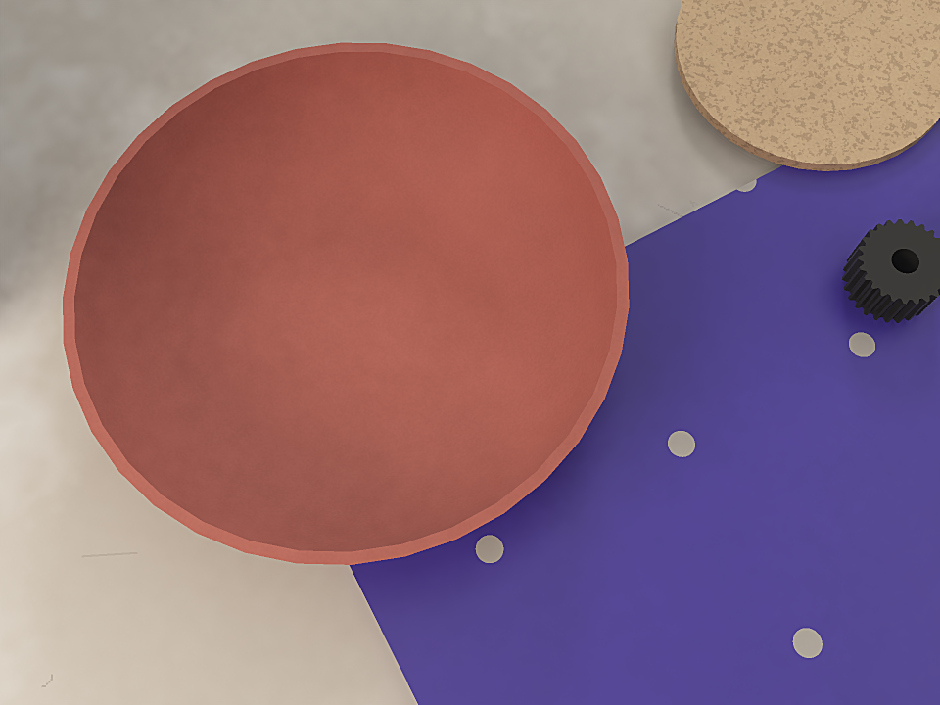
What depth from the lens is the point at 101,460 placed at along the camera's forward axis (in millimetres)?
290

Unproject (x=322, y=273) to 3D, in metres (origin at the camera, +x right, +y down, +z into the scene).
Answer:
(-0.042, -0.023, 0.300)

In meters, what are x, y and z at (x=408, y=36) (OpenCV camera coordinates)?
(-0.020, -0.102, 0.336)

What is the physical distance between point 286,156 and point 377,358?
0.218ft

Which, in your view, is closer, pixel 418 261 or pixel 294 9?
pixel 418 261

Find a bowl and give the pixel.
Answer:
[346, 304]

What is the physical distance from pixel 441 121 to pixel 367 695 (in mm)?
159

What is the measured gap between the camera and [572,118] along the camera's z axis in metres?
0.324

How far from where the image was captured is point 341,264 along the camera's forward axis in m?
0.301

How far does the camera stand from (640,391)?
290mm

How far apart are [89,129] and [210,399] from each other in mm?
105

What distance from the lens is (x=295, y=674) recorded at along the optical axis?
0.883 ft

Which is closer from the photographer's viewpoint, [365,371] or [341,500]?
[341,500]

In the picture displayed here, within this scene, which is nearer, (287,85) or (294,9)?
(287,85)

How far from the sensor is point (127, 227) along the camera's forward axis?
28.4 centimetres

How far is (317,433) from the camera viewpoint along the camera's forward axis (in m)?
0.284

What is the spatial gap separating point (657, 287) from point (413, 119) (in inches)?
3.36

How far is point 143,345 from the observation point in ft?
0.922
